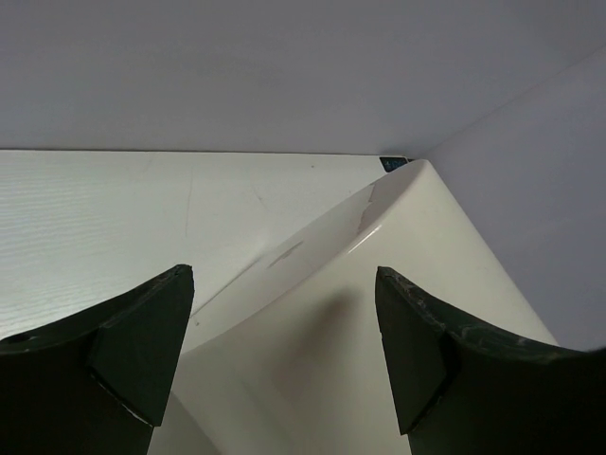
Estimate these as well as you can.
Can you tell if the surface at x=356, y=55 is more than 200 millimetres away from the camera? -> yes
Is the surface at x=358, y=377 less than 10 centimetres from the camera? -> no
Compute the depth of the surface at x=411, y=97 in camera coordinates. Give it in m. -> 0.515
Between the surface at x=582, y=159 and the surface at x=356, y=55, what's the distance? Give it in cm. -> 52.2
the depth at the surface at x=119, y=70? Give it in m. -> 0.273
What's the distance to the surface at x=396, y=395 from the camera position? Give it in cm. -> 11.5
